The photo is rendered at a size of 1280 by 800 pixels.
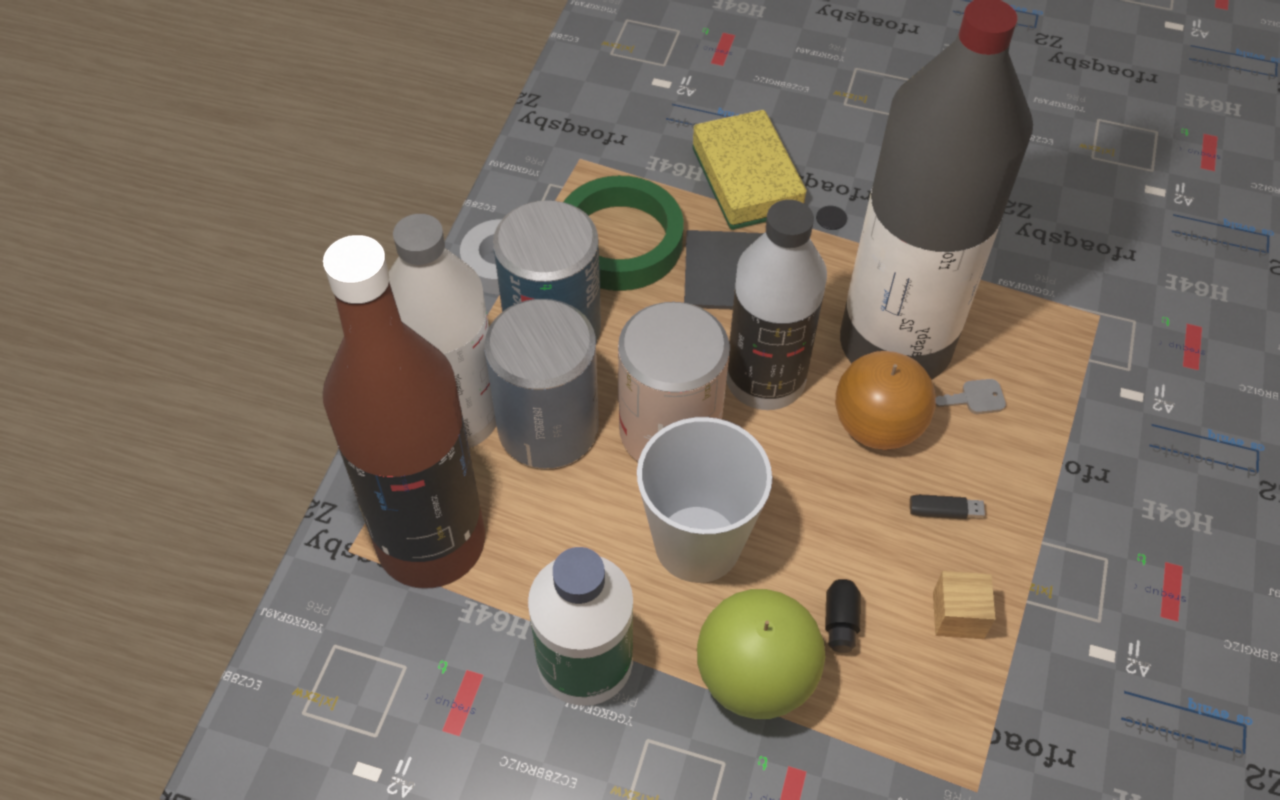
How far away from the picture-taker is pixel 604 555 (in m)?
0.893

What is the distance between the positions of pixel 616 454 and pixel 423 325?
0.624 ft

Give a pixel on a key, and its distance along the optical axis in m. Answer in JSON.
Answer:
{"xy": [976, 397], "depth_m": 0.963}

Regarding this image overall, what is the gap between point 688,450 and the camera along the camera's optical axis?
2.827 feet

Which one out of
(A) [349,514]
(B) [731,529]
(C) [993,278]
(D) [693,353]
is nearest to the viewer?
(B) [731,529]

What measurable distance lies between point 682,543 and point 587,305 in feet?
0.683

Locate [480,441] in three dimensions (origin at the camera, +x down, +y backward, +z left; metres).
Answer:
(0.030, -0.941, 0.116)

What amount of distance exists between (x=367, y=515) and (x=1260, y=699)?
1.923 feet

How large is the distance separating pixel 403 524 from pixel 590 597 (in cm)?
13.8

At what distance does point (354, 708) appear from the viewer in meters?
0.831

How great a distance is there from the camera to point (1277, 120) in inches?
44.59

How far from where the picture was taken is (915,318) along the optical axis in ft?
2.964

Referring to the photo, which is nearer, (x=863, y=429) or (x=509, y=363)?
(x=509, y=363)

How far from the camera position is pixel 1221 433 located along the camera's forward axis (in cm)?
95.2

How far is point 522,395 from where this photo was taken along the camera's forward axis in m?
0.851

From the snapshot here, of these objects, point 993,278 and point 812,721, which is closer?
point 812,721

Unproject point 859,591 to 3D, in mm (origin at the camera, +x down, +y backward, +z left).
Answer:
(127, -860, -146)

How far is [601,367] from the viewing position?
981mm
